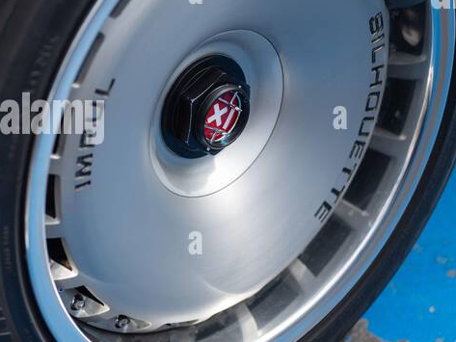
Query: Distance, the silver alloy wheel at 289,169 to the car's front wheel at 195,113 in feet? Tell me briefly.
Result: Just about 0.5 feet.
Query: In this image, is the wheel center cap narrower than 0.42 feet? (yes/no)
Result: Yes.
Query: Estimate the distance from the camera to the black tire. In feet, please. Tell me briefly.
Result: The black tire sits about 4.1 feet away.
